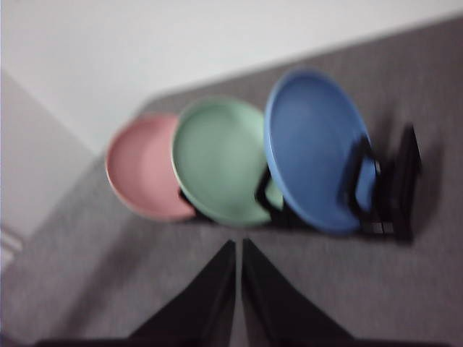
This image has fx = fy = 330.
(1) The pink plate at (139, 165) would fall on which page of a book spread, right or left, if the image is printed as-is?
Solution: Left.
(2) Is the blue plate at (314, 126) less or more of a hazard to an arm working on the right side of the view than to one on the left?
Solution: More.
